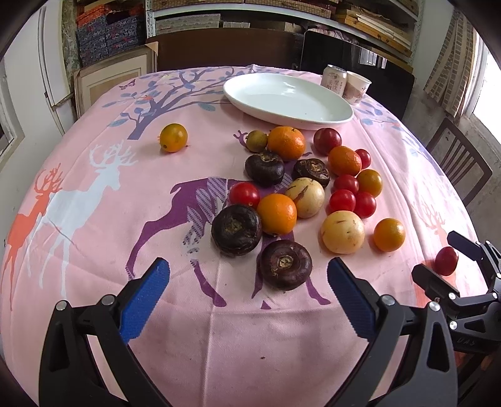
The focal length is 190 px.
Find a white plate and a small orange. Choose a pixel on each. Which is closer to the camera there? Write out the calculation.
White plate: pixel (279, 99), depth ≈ 34.7 cm
Small orange: pixel (277, 211), depth ≈ 15.5 cm
Depths: 15.5 < 34.7
Closer: small orange
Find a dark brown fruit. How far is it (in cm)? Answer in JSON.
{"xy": [286, 262], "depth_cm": 14.1}
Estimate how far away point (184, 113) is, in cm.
29.4
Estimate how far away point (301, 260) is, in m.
0.140
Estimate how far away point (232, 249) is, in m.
0.145
